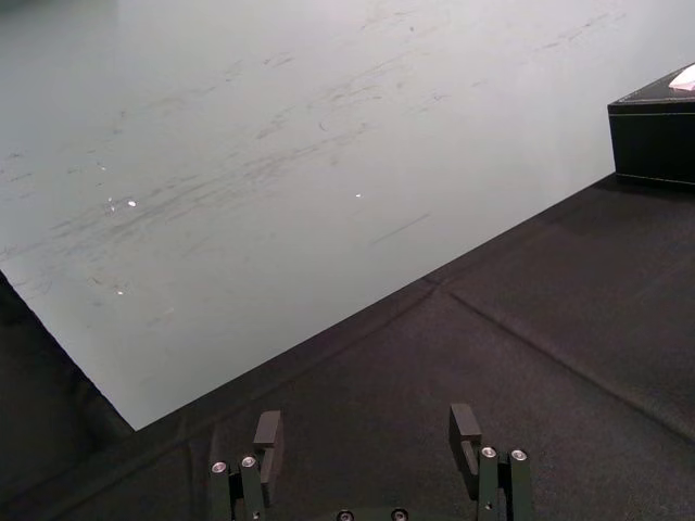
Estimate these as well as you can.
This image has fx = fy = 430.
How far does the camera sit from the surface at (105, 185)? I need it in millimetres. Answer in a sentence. The distance from the camera to the surface at (105, 185) is 593 millimetres.
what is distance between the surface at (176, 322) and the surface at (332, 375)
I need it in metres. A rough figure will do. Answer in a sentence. The direct distance between the surface at (176, 322) and the surface at (332, 375) works out to 0.32 metres.
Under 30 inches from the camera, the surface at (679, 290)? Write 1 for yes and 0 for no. 1
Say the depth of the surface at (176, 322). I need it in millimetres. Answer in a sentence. From the viewpoint of this photo, the surface at (176, 322) is 671 millimetres away.
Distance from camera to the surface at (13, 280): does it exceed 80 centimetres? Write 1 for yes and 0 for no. 0
